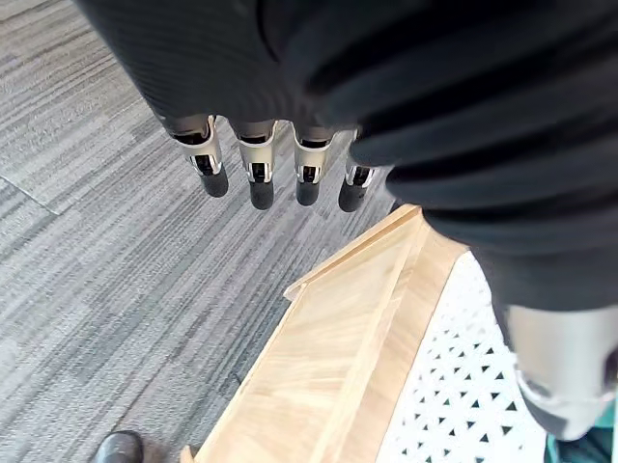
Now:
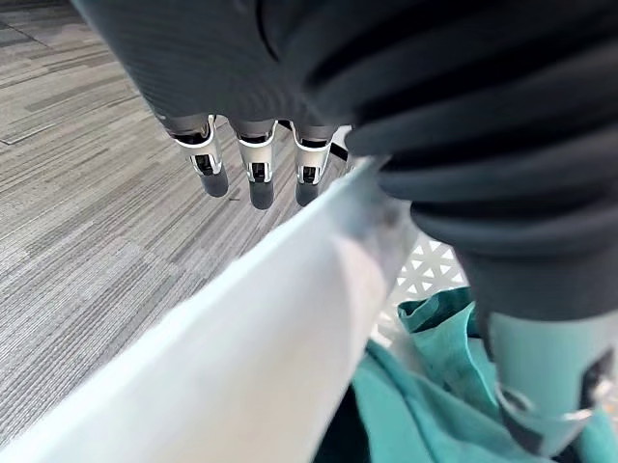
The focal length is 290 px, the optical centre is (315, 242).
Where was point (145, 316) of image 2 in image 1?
[234, 214]
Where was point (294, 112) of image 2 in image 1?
on the gripper
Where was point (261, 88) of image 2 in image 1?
on the gripper
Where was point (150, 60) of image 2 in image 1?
on the gripper
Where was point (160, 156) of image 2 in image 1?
hidden
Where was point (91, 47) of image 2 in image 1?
out of view
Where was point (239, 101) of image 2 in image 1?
on the gripper
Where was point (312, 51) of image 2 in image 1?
on the gripper
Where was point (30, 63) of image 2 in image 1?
out of view
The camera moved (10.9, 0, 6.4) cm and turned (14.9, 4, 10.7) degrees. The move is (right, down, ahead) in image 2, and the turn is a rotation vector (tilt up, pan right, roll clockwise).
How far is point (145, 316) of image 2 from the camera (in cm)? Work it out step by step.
Match in image 1: (234, 214)
Lens distortion: small
Corrected for the turn = (234, 214) rotated by (-14.9, -4, -10.7) degrees = (213, 308)
Disparity in x = 213 − 145 = 68 px
Pixels from centre = 213 − 315 = -102 px
Depth = (focal length × move right − pixels from centre × move ahead) / disparity = (290 × 10.9 − (-102) × 6.4) / 68 = (3161 − (-652.8)) / 68 = 3813.8 / 68 = 56.1 cm
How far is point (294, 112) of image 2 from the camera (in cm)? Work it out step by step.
Match in image 1: it moves with the camera, so can't triangulate
Estimated depth ≈ 7.5 cm
